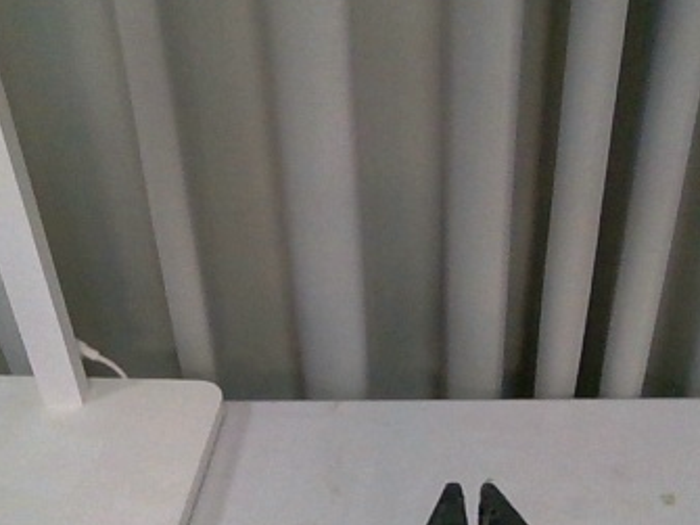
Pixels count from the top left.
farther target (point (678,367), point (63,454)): point (678,367)
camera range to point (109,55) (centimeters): 53
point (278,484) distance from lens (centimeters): 50
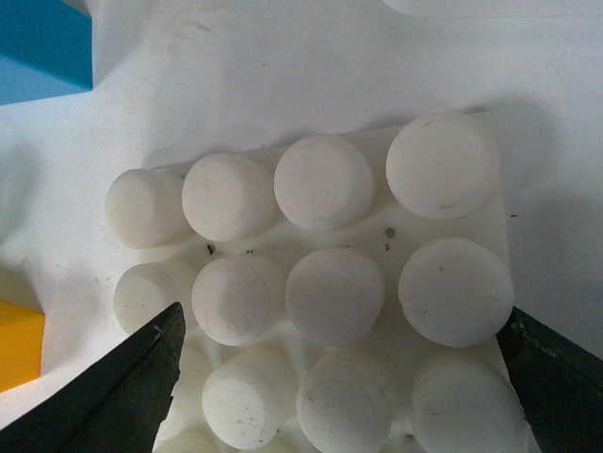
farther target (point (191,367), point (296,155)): point (191,367)
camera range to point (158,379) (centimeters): 8
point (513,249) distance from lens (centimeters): 10
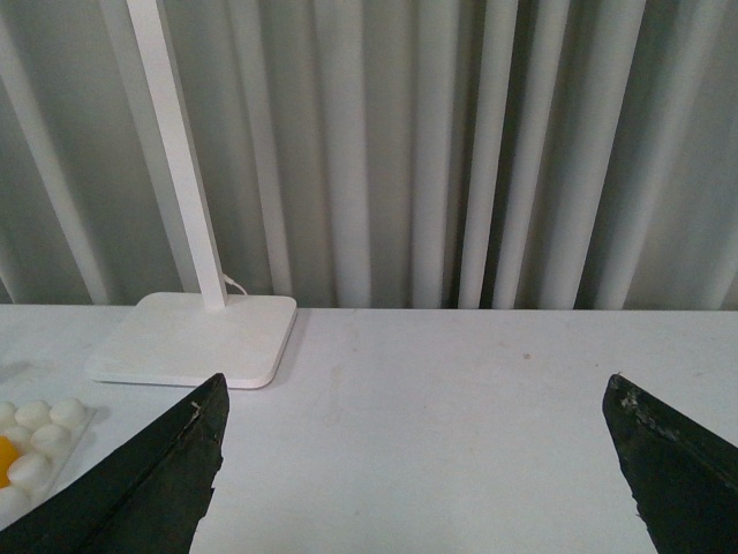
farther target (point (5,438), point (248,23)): point (248,23)
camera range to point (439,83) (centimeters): 49
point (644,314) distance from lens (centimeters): 59
